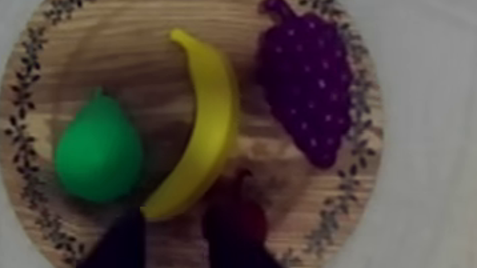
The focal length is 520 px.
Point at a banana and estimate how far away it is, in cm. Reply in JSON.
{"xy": [193, 176], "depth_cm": 36.4}
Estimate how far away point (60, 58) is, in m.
0.407
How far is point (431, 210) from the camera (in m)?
0.390
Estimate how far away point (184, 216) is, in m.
0.392
